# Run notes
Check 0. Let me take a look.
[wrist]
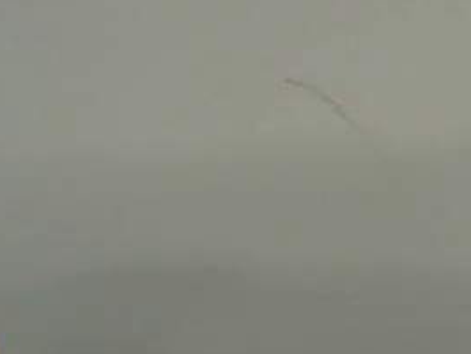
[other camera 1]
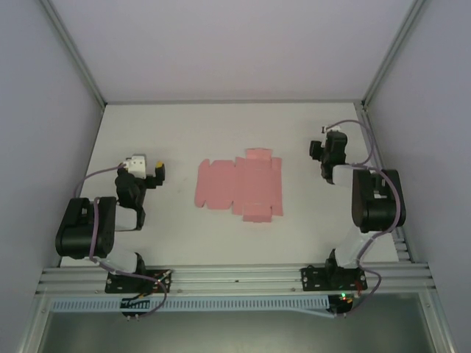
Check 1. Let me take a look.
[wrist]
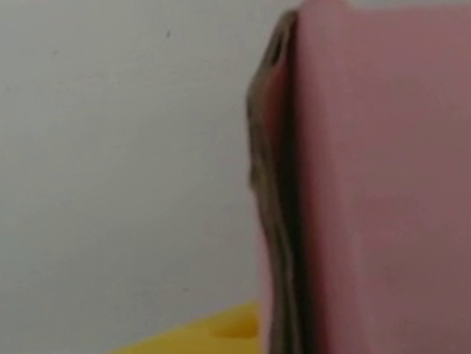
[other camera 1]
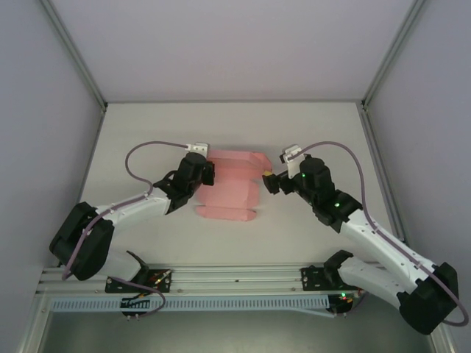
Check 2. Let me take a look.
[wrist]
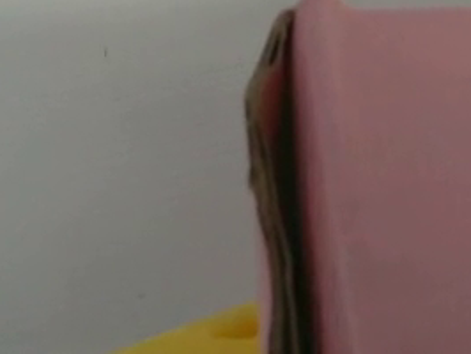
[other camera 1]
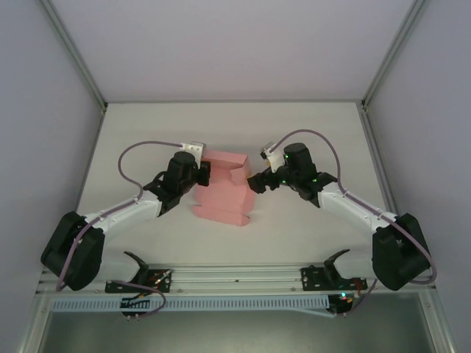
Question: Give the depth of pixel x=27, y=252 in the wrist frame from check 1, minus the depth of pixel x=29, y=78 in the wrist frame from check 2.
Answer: -1.4 inches

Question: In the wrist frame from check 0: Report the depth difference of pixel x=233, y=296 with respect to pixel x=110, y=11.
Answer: -4.7 inches

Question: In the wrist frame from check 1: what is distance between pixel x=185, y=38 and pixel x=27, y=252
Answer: 3.7 inches

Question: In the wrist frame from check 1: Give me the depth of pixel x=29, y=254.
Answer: 9.2 inches

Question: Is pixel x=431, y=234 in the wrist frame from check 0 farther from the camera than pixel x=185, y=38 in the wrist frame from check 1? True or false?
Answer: False

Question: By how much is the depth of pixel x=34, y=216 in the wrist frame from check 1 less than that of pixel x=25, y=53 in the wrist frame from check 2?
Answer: 1.4 inches

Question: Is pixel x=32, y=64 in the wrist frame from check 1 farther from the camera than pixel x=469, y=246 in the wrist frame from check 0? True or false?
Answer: True

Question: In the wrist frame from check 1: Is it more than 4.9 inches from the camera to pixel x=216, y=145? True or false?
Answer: True

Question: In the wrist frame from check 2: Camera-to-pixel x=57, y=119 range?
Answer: 10.4 inches

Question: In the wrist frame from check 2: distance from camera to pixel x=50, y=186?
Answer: 10.0 inches

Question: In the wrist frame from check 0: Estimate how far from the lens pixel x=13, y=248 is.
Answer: 9.5 inches

